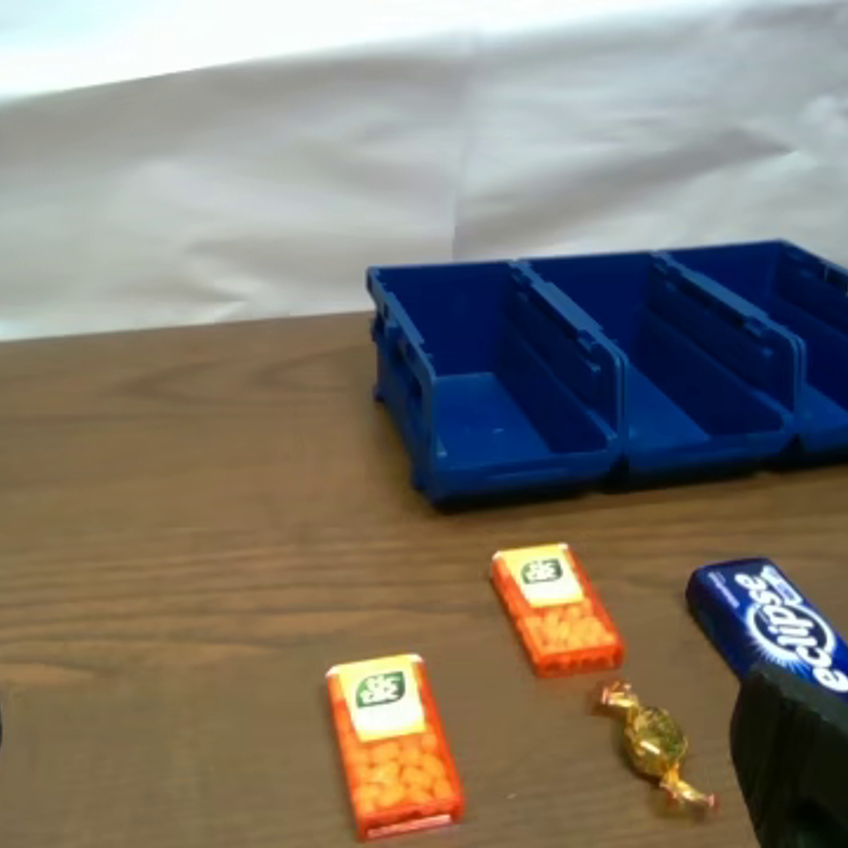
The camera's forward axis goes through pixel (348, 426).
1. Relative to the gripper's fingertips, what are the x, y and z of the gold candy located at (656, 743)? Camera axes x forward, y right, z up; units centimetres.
17.3, 10.9, -7.7
